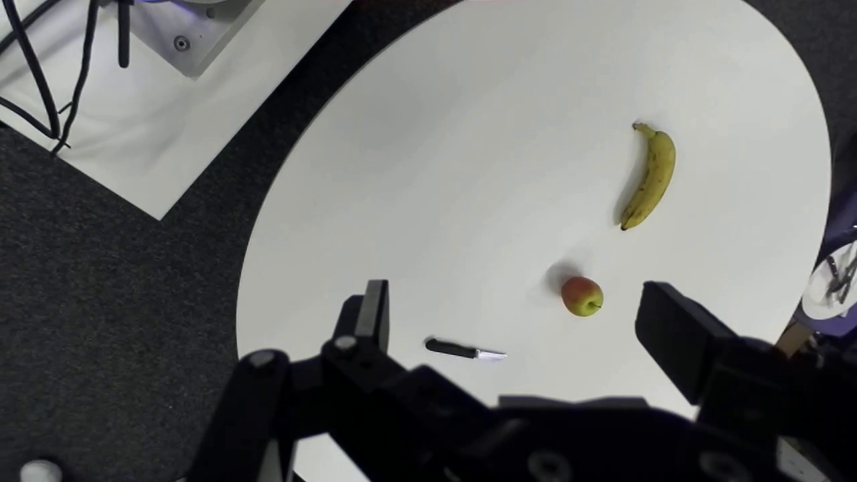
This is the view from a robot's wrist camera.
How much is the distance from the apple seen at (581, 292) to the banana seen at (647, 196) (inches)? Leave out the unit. 7.7
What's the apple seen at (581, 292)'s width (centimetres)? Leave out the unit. 6.8
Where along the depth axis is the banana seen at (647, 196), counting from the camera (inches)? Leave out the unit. 30.4
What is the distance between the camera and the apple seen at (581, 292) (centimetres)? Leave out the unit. 79.7
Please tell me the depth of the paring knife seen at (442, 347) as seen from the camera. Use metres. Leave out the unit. 0.831
